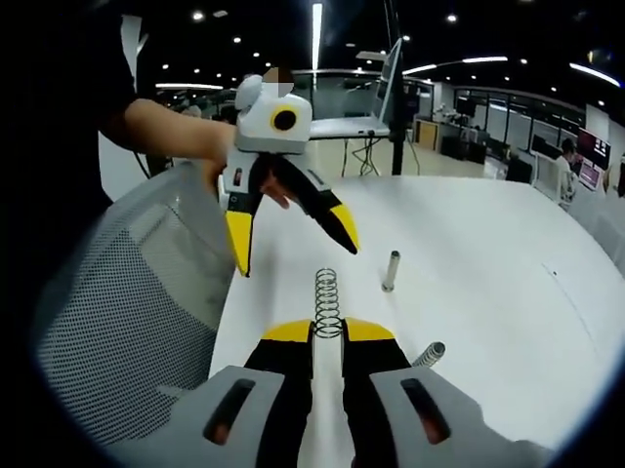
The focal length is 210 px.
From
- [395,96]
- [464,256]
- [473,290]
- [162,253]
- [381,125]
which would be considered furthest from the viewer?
[395,96]

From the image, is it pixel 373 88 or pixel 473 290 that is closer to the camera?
pixel 473 290

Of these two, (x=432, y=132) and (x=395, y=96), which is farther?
(x=432, y=132)

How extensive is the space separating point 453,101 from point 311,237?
21.736 feet

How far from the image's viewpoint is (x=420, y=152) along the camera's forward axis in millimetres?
4294

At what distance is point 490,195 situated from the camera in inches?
19.50

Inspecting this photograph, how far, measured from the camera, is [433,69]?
3854mm

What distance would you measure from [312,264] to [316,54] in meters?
5.97

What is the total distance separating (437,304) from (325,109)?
5.65 meters

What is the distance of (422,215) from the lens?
40.2cm

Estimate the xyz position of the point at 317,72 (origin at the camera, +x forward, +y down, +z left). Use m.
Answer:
(4.351, -4.208, 0.066)

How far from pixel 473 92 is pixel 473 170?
9.149 ft

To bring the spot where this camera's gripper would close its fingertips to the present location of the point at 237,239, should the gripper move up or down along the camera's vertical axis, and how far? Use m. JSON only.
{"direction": "up", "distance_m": 0.055}

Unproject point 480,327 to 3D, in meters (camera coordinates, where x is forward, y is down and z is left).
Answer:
(0.177, 0.119, -0.197)

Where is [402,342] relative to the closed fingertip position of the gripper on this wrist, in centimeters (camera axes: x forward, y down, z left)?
(5.9, 5.7, -8.3)

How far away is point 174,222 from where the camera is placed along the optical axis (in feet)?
0.77

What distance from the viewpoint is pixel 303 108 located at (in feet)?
0.57

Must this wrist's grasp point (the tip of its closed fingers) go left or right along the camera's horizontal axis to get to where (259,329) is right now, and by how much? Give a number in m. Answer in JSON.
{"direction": "left", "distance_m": 0.073}

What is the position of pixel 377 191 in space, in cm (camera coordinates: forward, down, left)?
(51.2, -10.0, -14.6)

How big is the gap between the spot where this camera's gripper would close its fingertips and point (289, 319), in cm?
10.9

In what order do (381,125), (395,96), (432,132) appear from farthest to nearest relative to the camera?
(432,132), (395,96), (381,125)

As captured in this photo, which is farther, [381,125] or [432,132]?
[432,132]

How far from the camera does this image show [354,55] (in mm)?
3965

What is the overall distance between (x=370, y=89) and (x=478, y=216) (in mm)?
5649

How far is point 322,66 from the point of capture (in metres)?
4.30

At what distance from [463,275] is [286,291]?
0.847 ft

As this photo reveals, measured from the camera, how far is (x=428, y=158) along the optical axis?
3910 millimetres
